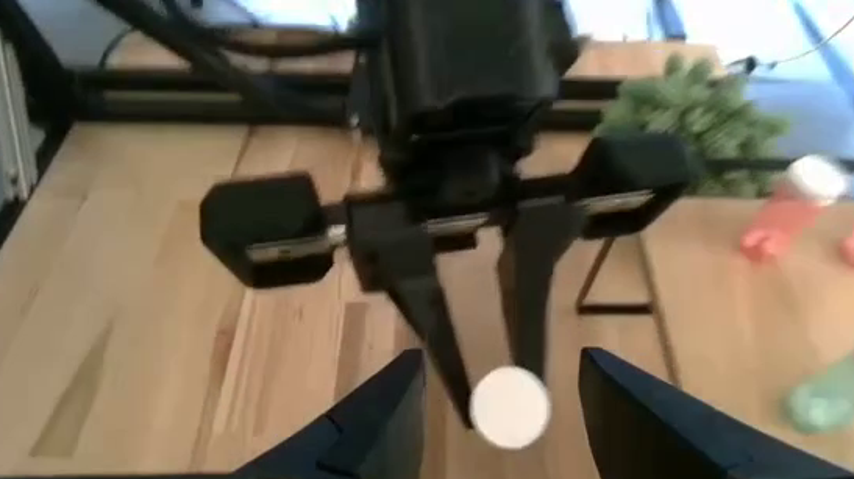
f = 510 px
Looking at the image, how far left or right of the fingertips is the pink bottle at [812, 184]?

Right by 166 millimeters.

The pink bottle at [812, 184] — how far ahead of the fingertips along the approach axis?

159 millimeters.

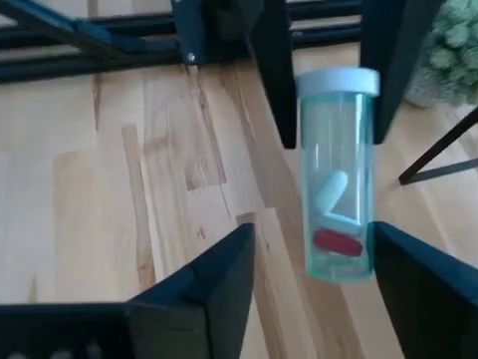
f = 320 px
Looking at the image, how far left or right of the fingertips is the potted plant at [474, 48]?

Right by 188 millimeters.

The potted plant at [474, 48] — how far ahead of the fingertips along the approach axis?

271 millimeters.

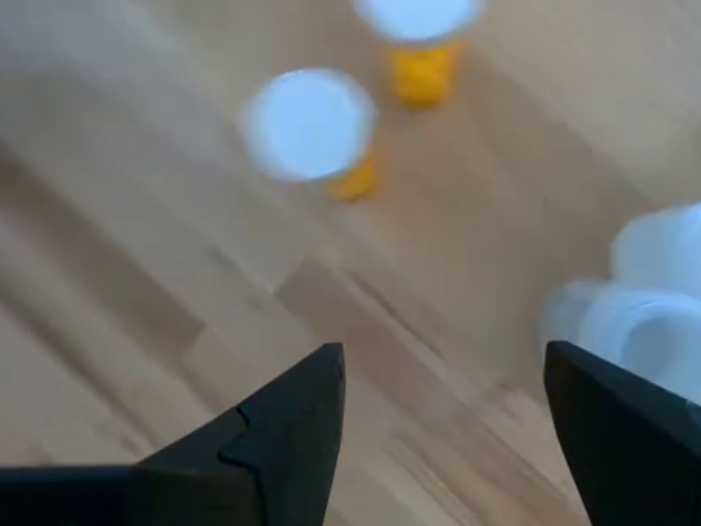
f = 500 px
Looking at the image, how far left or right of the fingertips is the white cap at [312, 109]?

Left by 32 millimeters.

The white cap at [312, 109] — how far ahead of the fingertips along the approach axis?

27 millimeters.

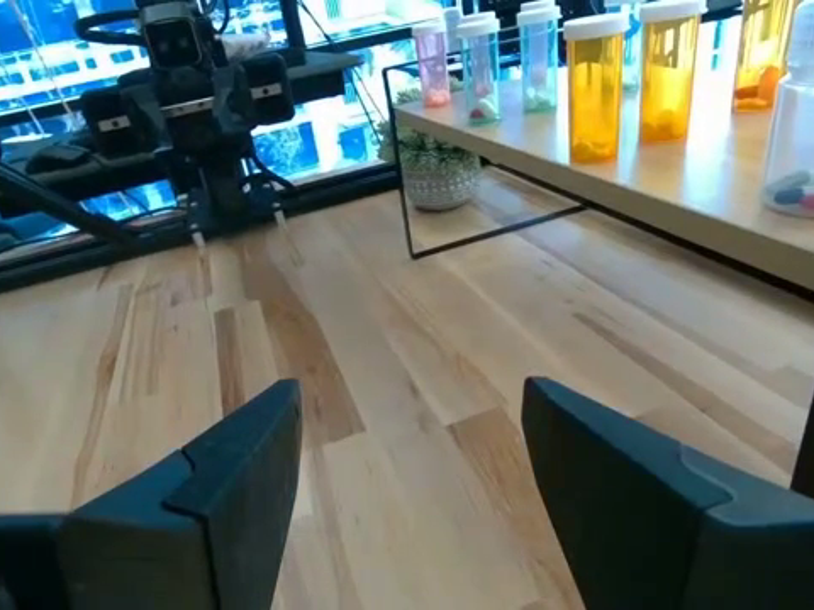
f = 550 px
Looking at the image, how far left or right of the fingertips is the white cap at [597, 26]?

Right by 86 millimeters.

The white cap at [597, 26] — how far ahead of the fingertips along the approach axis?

160 millimeters.

